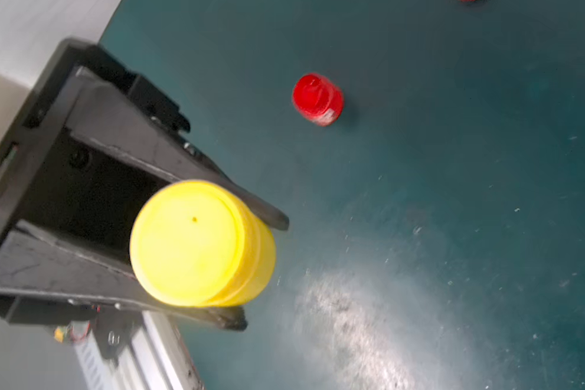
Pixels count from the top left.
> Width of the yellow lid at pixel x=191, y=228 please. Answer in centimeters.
I'd estimate 3.3 cm.
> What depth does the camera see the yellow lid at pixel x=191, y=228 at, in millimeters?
It's 109 mm away.
